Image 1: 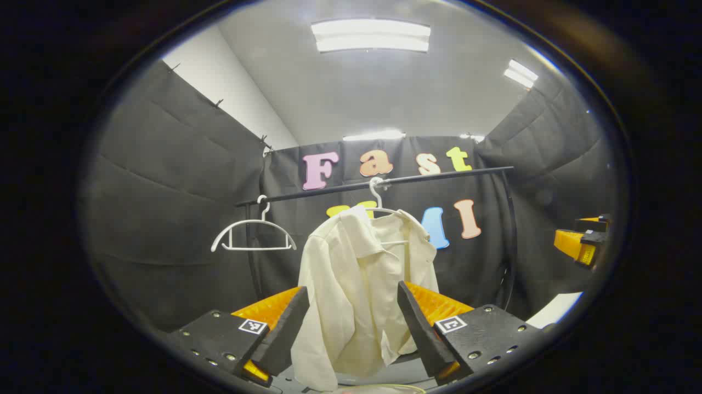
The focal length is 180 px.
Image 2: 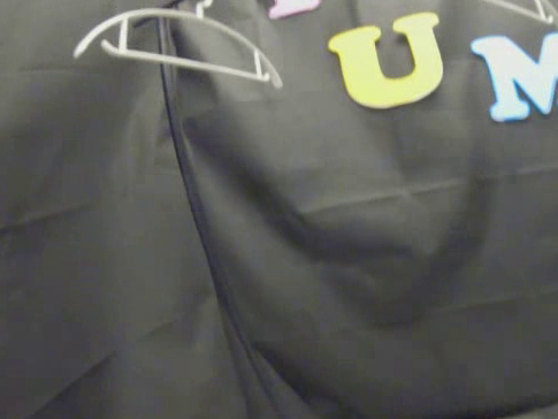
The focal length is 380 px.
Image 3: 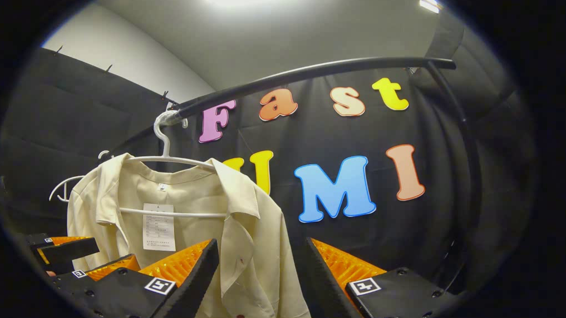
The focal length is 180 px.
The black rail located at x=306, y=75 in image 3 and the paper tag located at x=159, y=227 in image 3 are 31.7 cm apart.
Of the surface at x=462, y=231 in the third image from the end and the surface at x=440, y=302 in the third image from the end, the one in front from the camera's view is the surface at x=440, y=302 in the third image from the end.
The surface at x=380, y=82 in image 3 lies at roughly 86.2 cm from the camera.
